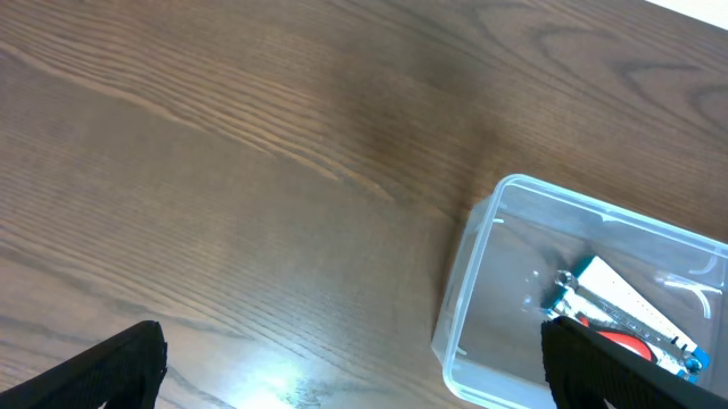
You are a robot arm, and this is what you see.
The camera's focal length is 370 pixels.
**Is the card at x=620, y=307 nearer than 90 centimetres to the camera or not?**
Yes.

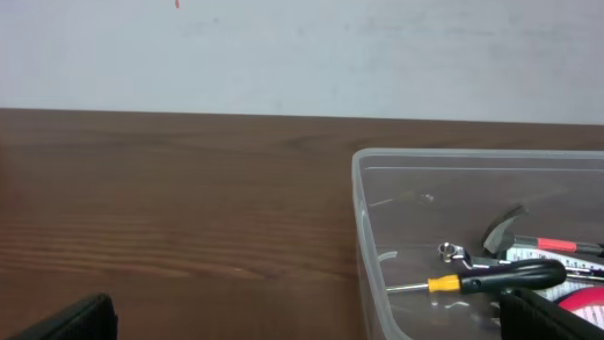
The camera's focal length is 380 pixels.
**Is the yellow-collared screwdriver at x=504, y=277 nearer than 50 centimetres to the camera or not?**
Yes.

